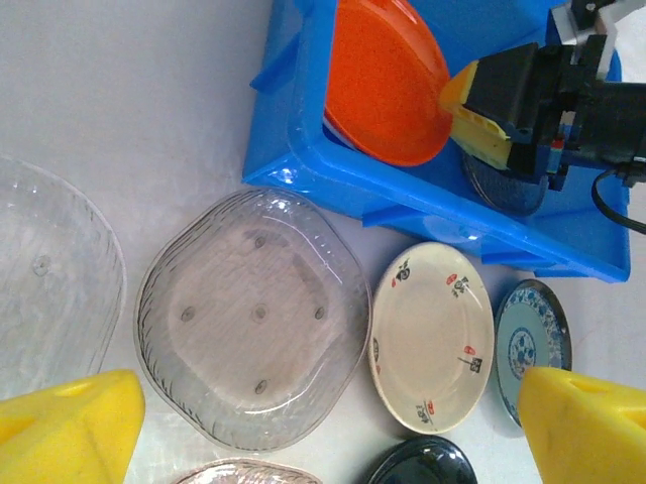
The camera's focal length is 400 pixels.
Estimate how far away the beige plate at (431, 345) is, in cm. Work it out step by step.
Actual span: about 14.9 cm
Opposite edges: (422, 432), (442, 244)
Span in the image = sqrt((442 - 422)^2 + (432 - 244)^2) = 189 px
Depth = focal length * actual span / span in the image = 400 * 14.9 / 189 = 31.5 cm
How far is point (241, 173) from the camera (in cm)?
25.5
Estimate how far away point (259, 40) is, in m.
0.273
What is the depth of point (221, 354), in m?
0.235
